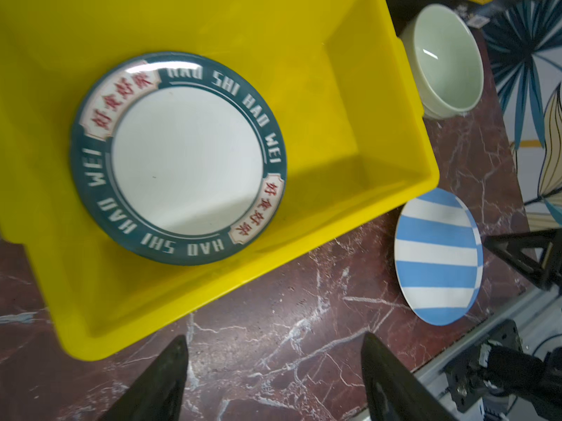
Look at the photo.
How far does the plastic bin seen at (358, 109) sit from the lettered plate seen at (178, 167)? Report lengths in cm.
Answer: Approx. 25.1cm.
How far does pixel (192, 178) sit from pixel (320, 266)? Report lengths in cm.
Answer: Approx. 19.2cm.
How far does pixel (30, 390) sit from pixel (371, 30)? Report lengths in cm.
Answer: Approx. 48.2cm.
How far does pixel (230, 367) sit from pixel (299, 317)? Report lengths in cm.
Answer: Approx. 9.6cm.
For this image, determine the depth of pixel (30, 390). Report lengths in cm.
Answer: Approx. 19.7cm.
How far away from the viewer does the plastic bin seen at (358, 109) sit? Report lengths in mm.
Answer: Approx. 334mm.
